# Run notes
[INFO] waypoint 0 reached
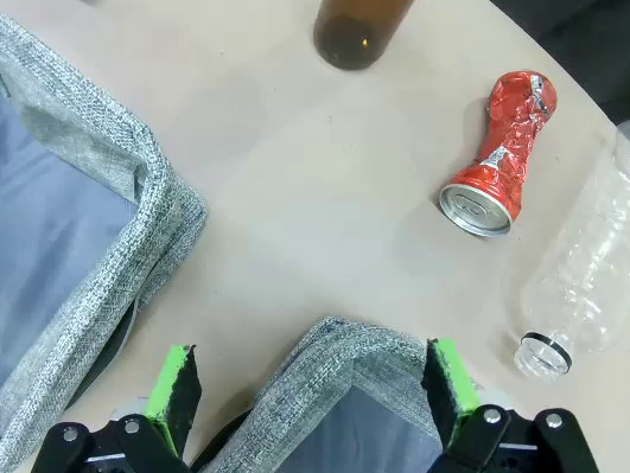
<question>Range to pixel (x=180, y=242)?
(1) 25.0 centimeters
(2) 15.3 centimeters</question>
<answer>(1)</answer>
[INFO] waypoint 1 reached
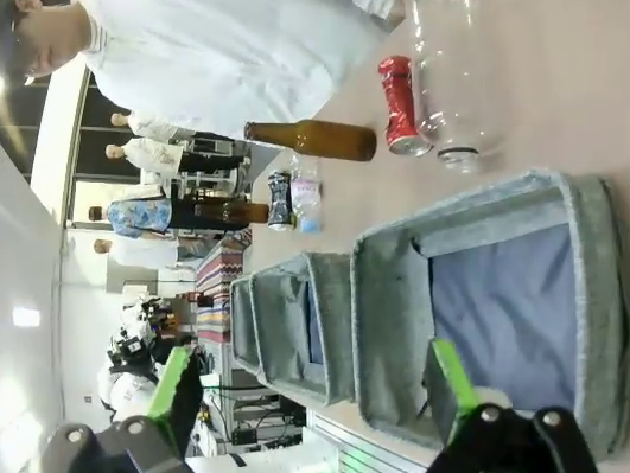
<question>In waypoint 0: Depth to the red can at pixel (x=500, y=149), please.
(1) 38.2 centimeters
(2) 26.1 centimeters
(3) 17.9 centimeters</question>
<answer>(2)</answer>
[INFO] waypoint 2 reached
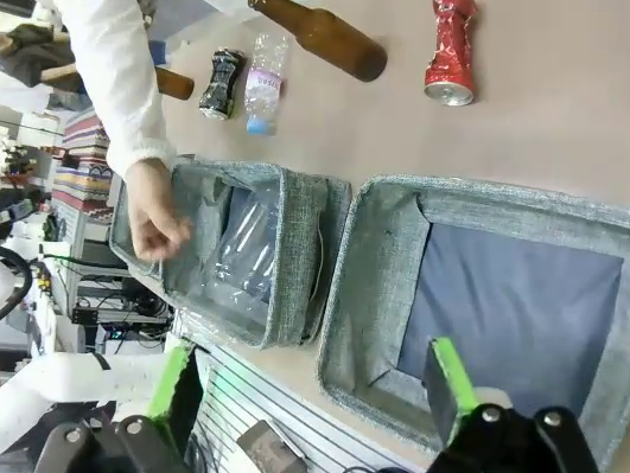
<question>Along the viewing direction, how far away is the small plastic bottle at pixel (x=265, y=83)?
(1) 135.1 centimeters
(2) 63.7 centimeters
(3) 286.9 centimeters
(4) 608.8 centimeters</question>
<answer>(2)</answer>
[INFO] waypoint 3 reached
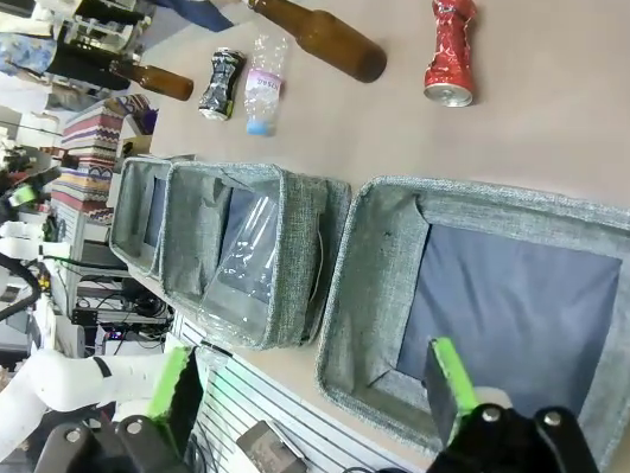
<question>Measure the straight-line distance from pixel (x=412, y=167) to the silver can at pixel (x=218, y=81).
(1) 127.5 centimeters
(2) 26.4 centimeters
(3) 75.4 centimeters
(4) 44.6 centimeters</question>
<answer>(4)</answer>
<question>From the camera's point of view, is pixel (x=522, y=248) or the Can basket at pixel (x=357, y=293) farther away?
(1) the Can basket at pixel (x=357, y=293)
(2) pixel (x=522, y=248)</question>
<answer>(1)</answer>
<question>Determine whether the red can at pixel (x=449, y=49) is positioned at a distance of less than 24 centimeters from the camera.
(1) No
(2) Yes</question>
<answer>(1)</answer>
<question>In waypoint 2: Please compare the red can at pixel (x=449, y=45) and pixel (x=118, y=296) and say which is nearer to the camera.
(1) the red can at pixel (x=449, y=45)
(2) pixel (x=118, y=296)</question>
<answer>(1)</answer>
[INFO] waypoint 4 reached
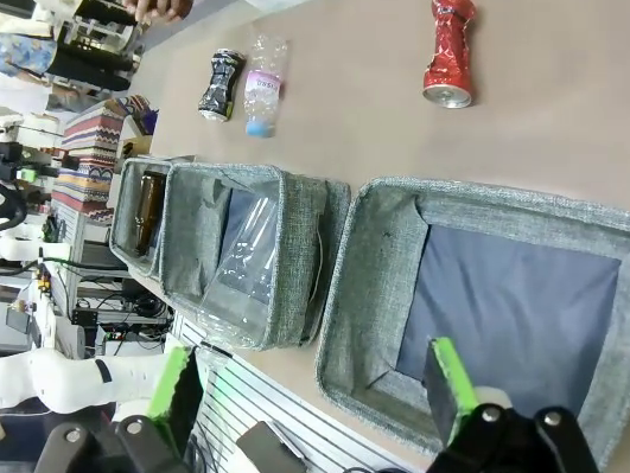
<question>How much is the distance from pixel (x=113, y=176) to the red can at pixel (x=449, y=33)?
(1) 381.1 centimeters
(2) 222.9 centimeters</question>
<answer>(2)</answer>
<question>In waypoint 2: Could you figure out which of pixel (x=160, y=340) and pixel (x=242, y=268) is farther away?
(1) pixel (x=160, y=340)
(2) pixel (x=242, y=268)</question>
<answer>(1)</answer>
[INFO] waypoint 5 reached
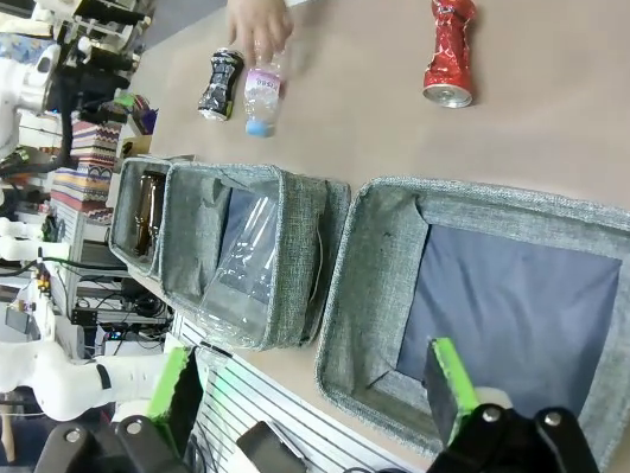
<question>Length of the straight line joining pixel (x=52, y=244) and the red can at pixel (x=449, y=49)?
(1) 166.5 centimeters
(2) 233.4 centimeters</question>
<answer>(2)</answer>
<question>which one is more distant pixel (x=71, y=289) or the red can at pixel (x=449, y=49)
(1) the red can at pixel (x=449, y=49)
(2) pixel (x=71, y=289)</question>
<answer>(2)</answer>
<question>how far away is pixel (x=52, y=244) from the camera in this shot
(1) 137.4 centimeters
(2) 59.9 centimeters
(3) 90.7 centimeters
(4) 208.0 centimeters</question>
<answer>(4)</answer>
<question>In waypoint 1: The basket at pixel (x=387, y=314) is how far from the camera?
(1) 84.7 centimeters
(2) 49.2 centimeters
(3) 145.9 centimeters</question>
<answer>(2)</answer>
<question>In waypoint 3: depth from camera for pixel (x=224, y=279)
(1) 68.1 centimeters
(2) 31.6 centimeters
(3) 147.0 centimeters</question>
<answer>(1)</answer>
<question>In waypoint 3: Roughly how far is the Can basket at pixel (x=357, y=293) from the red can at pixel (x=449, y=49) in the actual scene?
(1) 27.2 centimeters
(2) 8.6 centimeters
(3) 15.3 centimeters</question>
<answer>(1)</answer>
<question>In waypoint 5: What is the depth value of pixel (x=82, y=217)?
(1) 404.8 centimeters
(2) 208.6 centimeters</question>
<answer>(2)</answer>
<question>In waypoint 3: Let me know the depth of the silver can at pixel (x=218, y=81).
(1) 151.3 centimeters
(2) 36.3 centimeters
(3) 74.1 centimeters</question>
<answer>(3)</answer>
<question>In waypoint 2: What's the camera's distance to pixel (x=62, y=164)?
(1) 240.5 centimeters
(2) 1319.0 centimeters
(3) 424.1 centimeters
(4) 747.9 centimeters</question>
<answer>(1)</answer>
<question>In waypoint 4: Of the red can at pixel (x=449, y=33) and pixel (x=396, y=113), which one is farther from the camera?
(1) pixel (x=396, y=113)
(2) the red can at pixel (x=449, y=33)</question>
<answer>(1)</answer>
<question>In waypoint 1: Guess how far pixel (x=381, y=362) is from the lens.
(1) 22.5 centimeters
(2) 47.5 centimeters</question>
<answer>(2)</answer>
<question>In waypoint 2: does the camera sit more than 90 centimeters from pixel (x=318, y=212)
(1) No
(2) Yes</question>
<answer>(1)</answer>
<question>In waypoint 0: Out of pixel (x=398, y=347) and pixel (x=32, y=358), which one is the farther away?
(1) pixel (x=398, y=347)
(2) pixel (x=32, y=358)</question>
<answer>(2)</answer>
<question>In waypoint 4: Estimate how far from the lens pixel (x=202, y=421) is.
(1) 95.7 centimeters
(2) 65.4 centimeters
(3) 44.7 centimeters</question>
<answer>(1)</answer>
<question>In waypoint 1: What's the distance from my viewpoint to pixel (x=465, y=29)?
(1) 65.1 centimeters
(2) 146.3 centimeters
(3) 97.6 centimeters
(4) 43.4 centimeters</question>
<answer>(4)</answer>
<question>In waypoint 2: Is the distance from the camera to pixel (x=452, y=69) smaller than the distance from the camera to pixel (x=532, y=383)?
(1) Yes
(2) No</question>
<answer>(2)</answer>
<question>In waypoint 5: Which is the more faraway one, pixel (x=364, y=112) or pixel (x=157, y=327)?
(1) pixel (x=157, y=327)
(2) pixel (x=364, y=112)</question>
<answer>(1)</answer>
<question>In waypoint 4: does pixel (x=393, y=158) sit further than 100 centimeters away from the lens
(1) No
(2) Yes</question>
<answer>(1)</answer>
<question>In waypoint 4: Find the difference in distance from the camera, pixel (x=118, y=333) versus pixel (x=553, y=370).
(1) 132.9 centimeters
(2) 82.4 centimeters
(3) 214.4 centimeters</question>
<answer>(3)</answer>
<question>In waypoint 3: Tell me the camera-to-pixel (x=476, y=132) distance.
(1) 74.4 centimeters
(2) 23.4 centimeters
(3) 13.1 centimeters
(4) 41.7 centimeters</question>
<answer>(4)</answer>
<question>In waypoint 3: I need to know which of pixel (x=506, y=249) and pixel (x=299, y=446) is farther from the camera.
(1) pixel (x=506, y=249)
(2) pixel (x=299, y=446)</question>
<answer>(2)</answer>
